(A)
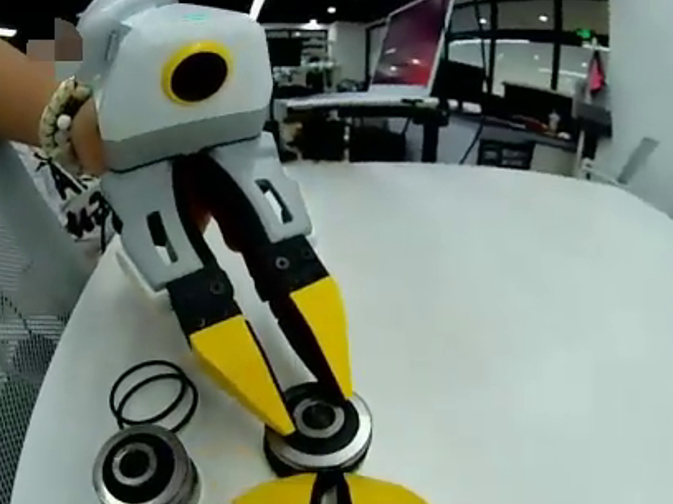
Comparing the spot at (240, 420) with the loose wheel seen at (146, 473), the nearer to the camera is the loose wheel seen at (146, 473).
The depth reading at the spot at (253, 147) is 15.5 cm.
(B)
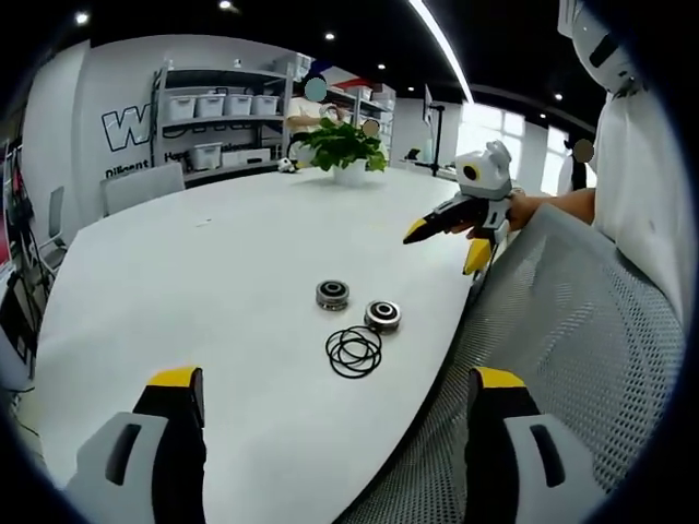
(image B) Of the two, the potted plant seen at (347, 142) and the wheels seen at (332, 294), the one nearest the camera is the wheels.
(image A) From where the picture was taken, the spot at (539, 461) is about 11.4 cm away.
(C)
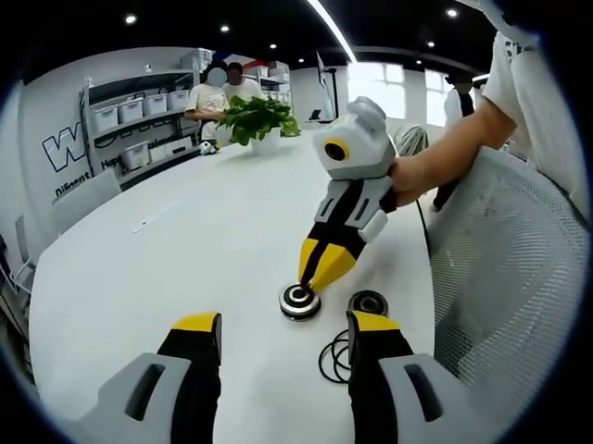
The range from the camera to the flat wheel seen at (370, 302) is 17.6 cm.
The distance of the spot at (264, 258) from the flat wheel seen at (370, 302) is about 15.7 cm.
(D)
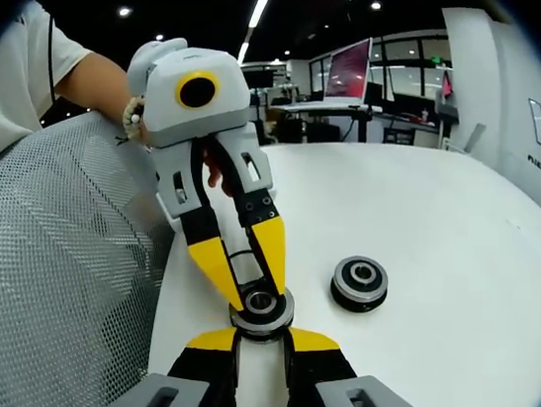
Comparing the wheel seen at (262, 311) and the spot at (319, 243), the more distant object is the spot at (319, 243).
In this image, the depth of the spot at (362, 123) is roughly 65.0 cm.
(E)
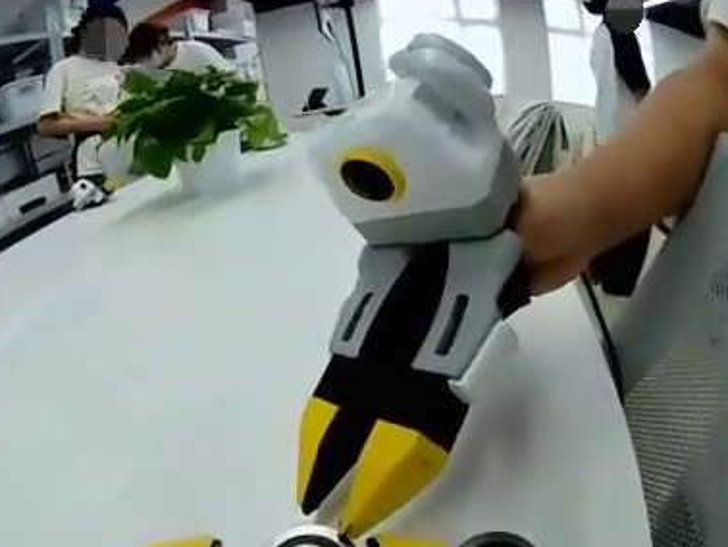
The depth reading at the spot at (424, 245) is 18.5 cm.
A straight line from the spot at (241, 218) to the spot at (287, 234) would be 13.7 cm long.
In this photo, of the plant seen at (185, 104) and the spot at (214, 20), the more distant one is the spot at (214, 20).
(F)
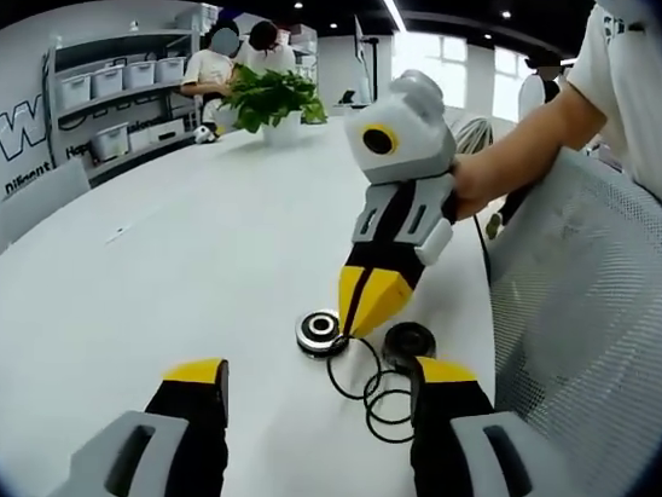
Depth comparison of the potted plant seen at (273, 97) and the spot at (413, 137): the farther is the potted plant seen at (273, 97).
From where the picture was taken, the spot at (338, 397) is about 16.5 cm away.
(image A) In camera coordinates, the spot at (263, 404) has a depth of 11.0 cm.
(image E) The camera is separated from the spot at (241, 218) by 60.6 cm.
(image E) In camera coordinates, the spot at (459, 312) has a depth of 15.8 cm.
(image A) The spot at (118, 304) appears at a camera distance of 21.1 cm.
